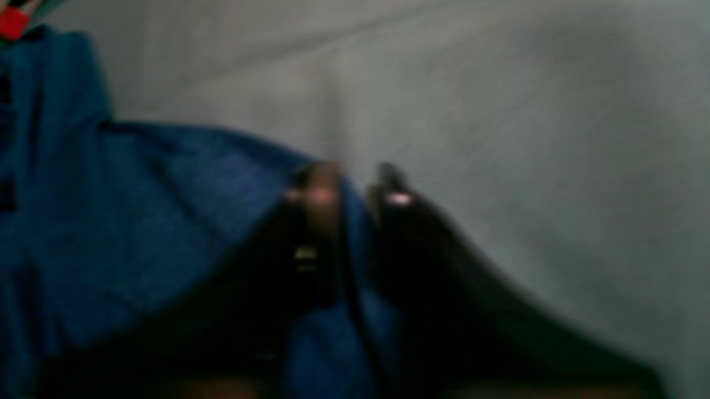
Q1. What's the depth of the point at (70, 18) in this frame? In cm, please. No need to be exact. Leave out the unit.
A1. 24

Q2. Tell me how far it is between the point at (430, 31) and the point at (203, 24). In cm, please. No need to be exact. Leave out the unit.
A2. 14

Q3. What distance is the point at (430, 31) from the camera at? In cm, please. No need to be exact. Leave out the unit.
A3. 13

